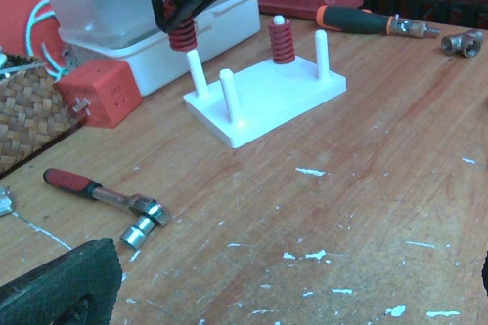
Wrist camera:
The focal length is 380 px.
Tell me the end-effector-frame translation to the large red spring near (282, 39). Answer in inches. left: 1.0, down: 1.6 and forward: 16.0
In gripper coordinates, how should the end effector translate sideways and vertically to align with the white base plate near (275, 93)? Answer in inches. left: 1.2 and down: 3.4
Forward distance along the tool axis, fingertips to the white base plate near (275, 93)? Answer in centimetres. 34.0
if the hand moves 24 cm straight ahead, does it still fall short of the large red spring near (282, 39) yes
